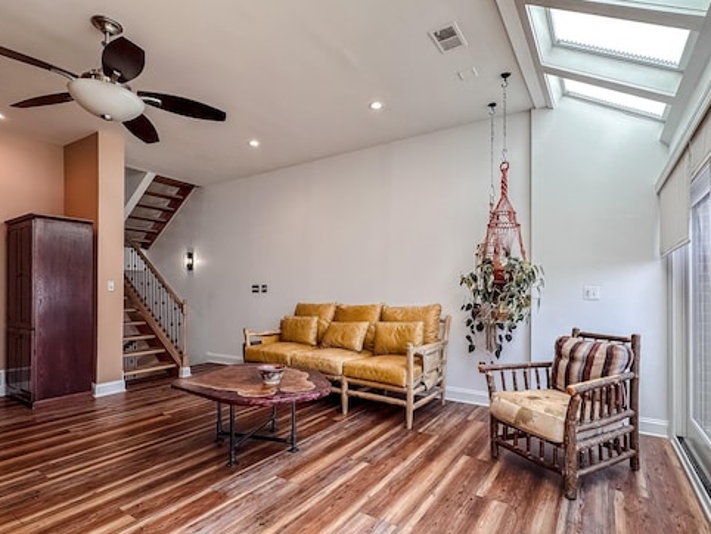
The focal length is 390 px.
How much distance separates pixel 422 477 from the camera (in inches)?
98.4

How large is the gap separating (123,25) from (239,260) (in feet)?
12.5

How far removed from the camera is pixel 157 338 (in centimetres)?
586

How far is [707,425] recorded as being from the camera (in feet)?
8.50

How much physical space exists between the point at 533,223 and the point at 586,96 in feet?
3.94

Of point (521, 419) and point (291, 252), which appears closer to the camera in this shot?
point (521, 419)

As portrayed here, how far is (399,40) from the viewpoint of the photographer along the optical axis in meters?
2.90

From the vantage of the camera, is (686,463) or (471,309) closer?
(686,463)

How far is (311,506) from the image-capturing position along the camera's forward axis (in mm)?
2138

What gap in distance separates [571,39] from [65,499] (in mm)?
4562

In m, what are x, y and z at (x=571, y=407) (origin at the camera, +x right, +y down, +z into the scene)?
(1.29, 0.85, 2.25)

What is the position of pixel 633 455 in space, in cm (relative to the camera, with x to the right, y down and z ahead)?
(188, 128, 254)

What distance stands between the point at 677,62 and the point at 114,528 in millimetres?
4204

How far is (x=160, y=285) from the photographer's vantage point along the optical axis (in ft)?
22.3

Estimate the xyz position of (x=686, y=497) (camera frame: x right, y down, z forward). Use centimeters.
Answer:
(197, 138, 222)

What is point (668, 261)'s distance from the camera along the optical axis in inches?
128

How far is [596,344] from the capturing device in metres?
2.79

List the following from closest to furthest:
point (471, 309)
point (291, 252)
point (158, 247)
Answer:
point (471, 309) < point (291, 252) < point (158, 247)

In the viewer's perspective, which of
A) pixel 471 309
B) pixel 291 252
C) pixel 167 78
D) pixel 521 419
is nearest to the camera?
pixel 521 419

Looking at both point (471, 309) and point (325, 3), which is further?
point (471, 309)

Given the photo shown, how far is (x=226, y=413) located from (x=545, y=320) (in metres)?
3.29

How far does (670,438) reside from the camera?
10.1 ft

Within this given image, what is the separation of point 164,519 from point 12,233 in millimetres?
4244
